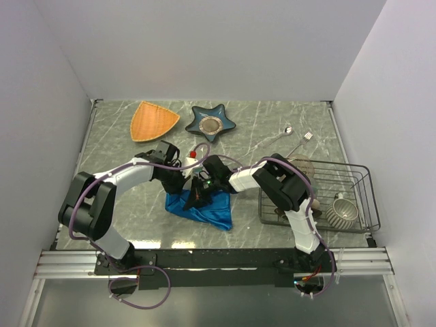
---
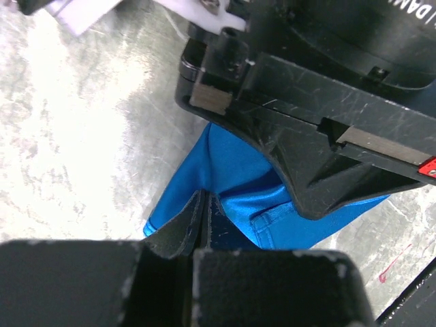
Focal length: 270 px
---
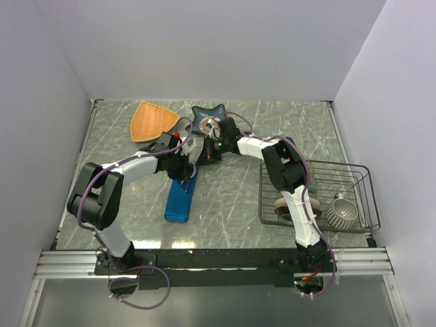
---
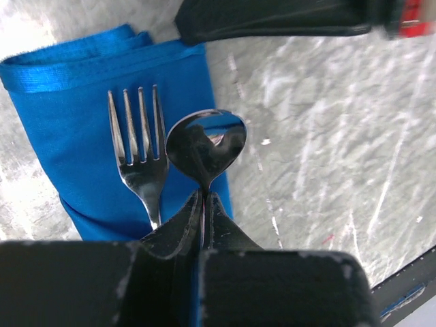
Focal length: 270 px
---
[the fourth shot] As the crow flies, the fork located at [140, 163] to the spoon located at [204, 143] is 4.0 centimetres.
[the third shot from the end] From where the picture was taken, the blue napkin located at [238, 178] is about 15.3 centimetres away.
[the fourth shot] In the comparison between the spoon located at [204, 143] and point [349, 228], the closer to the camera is the spoon located at [204, 143].
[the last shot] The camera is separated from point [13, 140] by 12.4 centimetres.
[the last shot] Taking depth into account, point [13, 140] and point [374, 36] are 22.3 centimetres apart.
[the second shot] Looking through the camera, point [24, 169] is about 14.6 centimetres away.
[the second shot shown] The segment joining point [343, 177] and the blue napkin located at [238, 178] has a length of 5.5 centimetres.
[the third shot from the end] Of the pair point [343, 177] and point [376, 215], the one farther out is point [376, 215].
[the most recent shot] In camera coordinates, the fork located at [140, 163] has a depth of 13.9 centimetres.
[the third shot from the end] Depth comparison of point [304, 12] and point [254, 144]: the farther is point [254, 144].
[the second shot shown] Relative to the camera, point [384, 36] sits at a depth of 6.3 centimetres.
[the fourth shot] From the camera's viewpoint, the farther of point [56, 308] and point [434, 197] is point [434, 197].
